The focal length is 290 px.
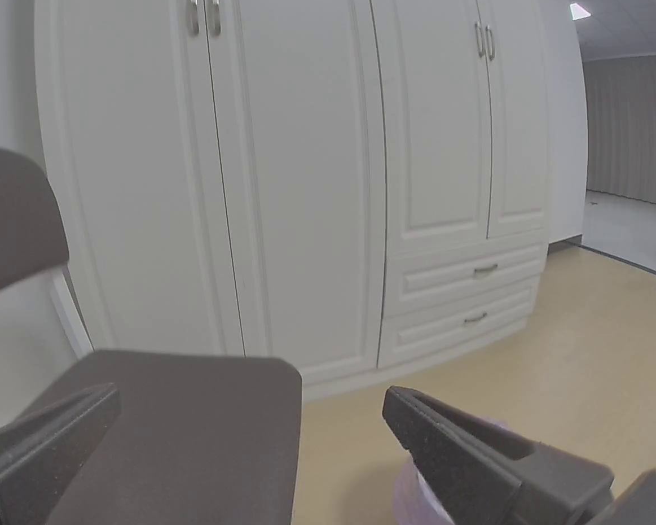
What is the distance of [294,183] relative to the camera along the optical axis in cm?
64.8

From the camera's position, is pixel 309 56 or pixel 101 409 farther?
pixel 309 56

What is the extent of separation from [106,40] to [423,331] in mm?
1161

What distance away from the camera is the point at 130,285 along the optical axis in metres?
0.569

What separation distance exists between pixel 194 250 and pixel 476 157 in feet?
2.726

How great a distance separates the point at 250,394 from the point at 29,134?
97.5cm

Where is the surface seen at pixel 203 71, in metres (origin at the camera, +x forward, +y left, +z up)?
(0.496, 0.238, 0.399)

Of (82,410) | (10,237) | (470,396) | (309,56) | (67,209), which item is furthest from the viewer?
(470,396)

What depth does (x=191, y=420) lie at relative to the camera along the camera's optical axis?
28.8 centimetres

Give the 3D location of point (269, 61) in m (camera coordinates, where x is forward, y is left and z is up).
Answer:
(0.541, 0.106, 0.433)

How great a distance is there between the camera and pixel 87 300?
0.533m

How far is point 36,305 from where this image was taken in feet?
1.786

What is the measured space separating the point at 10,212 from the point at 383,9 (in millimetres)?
886

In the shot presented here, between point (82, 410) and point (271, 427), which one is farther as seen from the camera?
point (271, 427)

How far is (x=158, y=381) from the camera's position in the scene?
0.340 meters

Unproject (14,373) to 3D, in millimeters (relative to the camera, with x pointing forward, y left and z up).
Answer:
(423, 730, -296)

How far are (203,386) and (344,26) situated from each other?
2.562 ft

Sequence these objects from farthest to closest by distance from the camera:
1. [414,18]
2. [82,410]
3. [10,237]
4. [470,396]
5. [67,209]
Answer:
[470,396]
[414,18]
[67,209]
[10,237]
[82,410]

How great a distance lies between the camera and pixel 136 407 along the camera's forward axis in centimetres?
29.0

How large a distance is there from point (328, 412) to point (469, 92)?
101.6cm

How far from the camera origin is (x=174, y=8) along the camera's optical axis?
1.390 ft

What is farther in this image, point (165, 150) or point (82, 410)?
point (165, 150)

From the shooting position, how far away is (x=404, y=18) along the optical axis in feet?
2.041
